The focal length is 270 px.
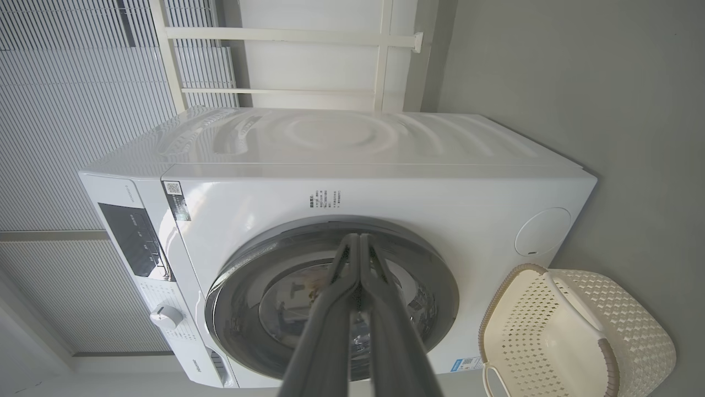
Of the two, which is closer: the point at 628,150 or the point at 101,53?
the point at 628,150

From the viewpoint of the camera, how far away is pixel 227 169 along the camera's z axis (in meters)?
0.408

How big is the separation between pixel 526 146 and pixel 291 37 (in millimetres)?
1072

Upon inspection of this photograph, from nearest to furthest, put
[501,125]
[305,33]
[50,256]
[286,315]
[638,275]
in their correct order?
[638,275] → [286,315] → [501,125] → [305,33] → [50,256]

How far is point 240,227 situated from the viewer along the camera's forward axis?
43.6cm

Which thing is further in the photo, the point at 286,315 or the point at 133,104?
the point at 133,104

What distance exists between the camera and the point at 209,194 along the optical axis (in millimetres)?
399

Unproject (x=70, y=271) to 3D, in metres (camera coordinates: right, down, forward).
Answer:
(-2.009, 0.368, 1.859)

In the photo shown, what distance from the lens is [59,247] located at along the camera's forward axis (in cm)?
175.5

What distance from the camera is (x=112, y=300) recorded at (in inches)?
78.88

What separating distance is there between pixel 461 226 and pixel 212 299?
0.459 meters

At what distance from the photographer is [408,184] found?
42.3cm

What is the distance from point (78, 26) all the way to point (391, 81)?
148.7cm

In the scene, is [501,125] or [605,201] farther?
[501,125]

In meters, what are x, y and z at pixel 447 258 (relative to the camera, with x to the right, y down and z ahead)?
(0.186, 0.075, 0.521)

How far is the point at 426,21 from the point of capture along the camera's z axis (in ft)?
3.568

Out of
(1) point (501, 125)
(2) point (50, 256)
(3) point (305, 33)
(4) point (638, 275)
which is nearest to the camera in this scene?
(4) point (638, 275)

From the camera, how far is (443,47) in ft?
3.485

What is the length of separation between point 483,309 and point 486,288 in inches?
2.85

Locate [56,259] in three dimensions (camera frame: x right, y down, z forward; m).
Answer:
(-2.047, 0.281, 1.795)

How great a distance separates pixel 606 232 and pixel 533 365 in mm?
326

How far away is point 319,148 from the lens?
51.0cm

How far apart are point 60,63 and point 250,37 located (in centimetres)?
99.2
